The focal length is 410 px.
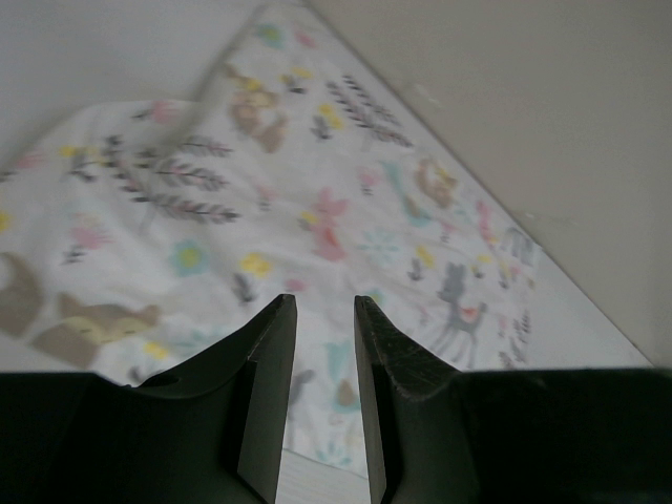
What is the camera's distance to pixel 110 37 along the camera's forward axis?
0.277 m

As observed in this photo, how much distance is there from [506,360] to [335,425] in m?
0.253

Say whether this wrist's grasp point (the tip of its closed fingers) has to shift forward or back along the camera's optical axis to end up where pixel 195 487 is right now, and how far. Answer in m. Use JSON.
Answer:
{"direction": "back", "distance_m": 0.091}

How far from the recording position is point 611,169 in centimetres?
41.5

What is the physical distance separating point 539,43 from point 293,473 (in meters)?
0.398

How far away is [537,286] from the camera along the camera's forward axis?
55.6 centimetres

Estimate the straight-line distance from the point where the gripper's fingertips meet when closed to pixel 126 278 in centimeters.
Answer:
18.0

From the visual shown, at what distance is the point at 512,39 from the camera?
0.334 meters

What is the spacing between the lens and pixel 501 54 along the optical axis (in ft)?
1.145

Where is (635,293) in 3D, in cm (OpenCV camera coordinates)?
(43.6, 5.2, 59.6)

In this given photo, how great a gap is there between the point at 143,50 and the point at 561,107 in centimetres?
35.3

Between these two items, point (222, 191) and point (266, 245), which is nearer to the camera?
point (222, 191)

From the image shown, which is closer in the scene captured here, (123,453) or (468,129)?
(123,453)

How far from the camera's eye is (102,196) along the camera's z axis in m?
0.265

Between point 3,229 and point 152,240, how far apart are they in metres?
0.080

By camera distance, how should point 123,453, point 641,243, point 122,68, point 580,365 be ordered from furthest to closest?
point 580,365 > point 641,243 > point 122,68 > point 123,453

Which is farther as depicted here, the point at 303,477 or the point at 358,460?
the point at 358,460

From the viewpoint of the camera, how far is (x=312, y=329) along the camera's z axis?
1.136ft

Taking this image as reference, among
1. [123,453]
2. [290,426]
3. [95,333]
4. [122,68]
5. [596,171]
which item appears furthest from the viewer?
[596,171]

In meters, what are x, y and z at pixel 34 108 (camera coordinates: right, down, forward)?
(-0.186, -0.091, 0.248)

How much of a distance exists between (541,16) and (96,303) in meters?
0.379

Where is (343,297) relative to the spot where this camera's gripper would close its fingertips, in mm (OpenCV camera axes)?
(10, 19, 216)

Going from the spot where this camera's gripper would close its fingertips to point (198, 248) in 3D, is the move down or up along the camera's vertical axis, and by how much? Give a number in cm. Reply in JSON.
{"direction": "up", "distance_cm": 2.3}

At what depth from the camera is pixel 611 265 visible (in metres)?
0.556

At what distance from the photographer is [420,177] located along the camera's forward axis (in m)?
0.441

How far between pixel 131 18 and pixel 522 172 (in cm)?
40.4

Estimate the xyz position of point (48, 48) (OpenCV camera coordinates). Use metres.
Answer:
(-0.182, -0.131, 0.256)
